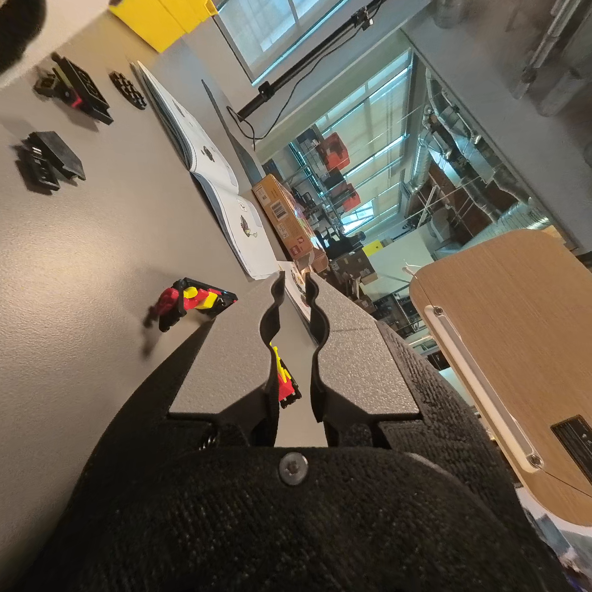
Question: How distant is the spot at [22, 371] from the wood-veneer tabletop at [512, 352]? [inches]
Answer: Close to 18 inches.

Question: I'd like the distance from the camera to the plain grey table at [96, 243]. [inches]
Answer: Close to 5 inches.

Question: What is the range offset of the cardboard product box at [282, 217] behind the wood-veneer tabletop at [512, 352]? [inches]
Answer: Roughly 5 inches.

